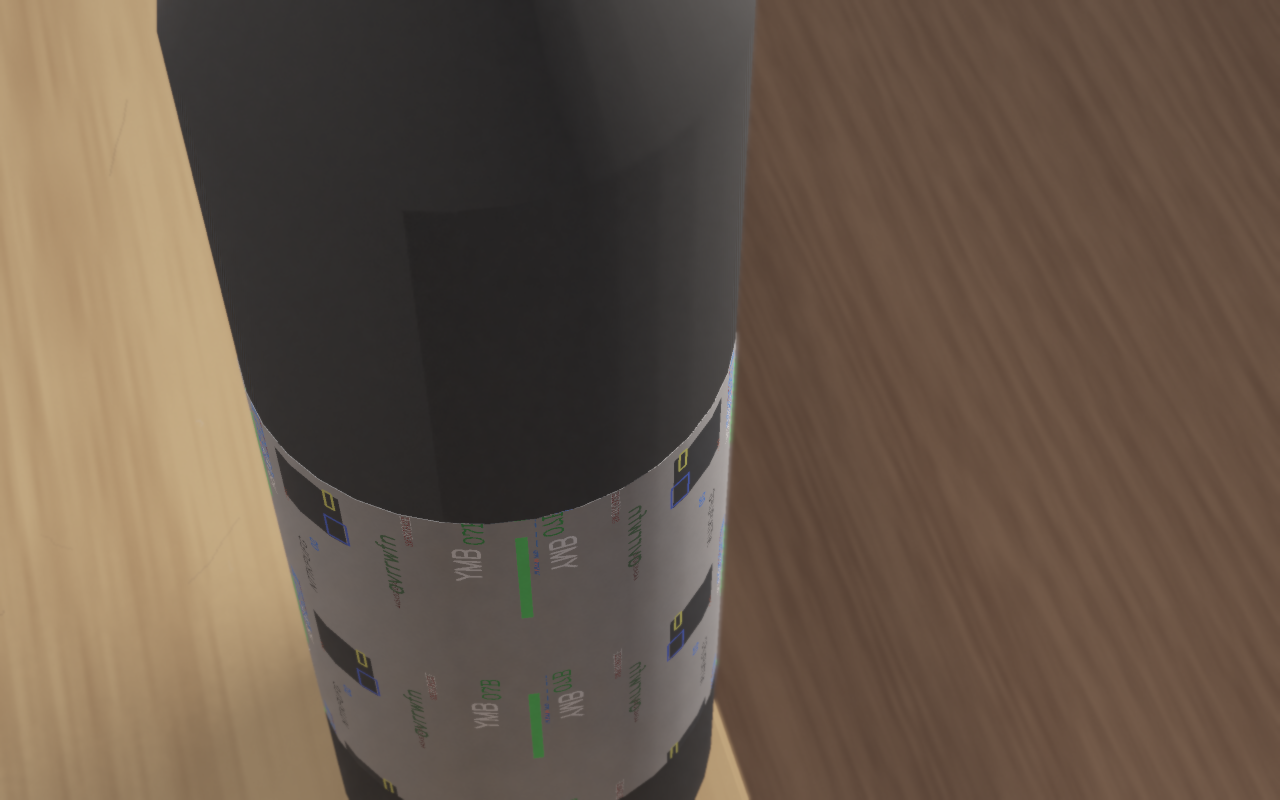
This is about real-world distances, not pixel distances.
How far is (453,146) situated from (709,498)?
4.83 inches

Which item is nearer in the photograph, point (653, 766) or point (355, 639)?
point (355, 639)

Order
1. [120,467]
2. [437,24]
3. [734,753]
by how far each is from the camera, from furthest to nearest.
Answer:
[734,753] → [120,467] → [437,24]

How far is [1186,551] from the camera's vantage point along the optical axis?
1.489 metres

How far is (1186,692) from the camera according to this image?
1.423 meters

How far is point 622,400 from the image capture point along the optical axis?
1.100 ft

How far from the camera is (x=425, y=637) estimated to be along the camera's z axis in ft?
1.258

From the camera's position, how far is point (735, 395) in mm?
1568

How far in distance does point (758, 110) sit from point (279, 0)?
4.838 ft

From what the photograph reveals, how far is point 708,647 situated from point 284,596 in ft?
0.427

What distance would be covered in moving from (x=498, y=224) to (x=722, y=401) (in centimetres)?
9.0

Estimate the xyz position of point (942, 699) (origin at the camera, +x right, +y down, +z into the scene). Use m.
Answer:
(0.201, 0.199, 1.420)

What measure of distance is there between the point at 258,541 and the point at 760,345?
1.082m

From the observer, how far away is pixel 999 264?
164.2cm

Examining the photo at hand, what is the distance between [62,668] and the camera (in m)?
0.511

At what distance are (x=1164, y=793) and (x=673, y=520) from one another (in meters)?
1.082

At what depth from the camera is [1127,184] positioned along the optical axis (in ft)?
5.549

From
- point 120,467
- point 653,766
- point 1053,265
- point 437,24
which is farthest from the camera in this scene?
point 1053,265

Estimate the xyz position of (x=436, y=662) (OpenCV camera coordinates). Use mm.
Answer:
(-37, 48, 390)

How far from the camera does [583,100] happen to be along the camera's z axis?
286mm

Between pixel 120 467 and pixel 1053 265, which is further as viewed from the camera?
pixel 1053 265

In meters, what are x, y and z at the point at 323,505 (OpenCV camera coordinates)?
(-0.054, 0.018, 0.362)

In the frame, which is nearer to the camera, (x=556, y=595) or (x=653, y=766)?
(x=556, y=595)
